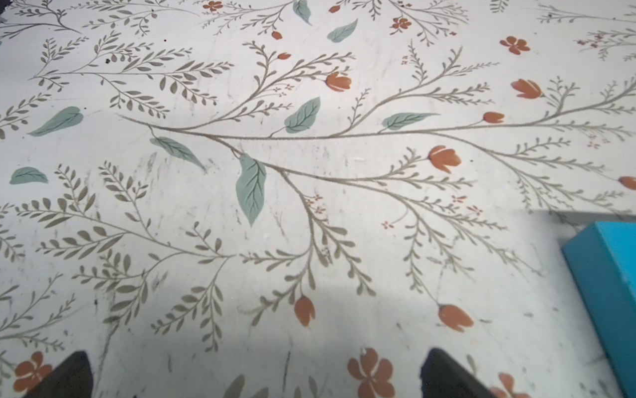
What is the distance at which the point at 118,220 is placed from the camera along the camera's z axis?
0.493 feet

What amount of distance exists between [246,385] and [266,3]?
24.6cm

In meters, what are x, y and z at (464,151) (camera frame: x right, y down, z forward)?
(0.072, -0.023, 0.188)

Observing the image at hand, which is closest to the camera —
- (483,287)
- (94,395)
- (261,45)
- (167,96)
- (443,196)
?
(94,395)

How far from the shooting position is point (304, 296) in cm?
14.1

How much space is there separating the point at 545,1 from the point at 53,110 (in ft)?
1.135

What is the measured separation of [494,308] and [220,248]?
11.2 centimetres

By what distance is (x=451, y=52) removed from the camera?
23.0cm

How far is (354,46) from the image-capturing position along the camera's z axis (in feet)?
0.755

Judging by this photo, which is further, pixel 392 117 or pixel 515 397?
pixel 392 117

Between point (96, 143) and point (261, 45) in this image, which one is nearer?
point (96, 143)

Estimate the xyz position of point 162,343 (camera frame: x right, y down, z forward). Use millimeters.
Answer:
(-62, 53, 126)

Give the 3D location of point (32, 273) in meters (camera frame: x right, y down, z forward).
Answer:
(-0.130, 0.032, 0.133)

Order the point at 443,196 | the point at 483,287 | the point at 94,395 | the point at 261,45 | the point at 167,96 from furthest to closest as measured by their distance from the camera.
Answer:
the point at 261,45 > the point at 167,96 > the point at 443,196 > the point at 483,287 > the point at 94,395

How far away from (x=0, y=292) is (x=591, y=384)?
0.762 feet

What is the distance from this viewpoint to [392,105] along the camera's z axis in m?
0.202

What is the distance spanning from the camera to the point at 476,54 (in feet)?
0.756

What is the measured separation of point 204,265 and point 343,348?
65mm

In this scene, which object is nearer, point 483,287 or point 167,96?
point 483,287

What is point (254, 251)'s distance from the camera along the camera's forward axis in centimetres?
14.9

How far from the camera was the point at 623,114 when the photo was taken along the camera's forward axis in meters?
0.208

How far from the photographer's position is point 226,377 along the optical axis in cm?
12.3

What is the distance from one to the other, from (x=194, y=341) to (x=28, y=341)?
0.226 ft
